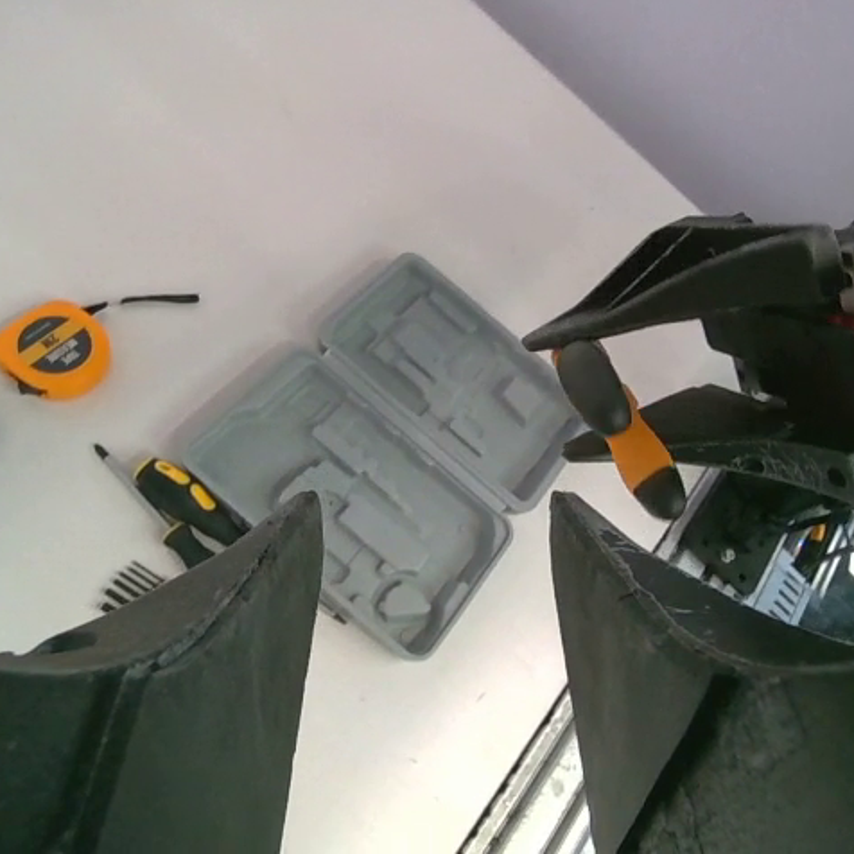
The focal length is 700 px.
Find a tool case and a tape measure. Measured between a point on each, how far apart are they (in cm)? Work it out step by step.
Tool case: at (426, 427), depth: about 49.1 cm
Tape measure: at (54, 350), depth: about 42.5 cm
Difference across the image: about 23.1 cm
Depth difference = 49.1 - 42.5 = 6.6 cm
Distance = sqrt(difference across the image^2 + depth difference^2) = sqrt(23.1^2 + 6.6^2) = 24.0 cm
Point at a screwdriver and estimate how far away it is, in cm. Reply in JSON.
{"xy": [178, 539], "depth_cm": 41.1}
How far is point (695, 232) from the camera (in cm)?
27.4
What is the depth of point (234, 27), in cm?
61.6
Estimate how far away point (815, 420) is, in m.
0.254
